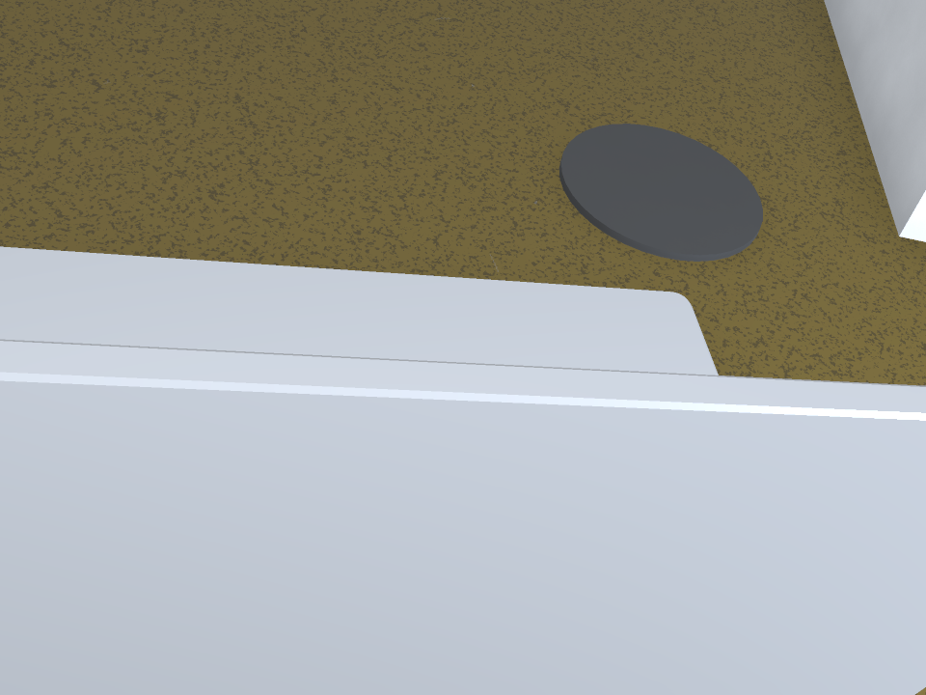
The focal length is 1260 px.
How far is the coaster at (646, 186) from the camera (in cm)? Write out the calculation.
Physical span ≈ 10.2 cm
Edge pixels: (563, 153), (758, 231)
Span in pixels = √((758 − 563)² + (231 − 153)²) = 210 px
Depth = focal length × physical span / span in pixels = 1260 × 10.2 / 210 = 61.2 cm
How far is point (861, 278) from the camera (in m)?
0.608
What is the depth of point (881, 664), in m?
0.354
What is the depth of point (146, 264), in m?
0.492
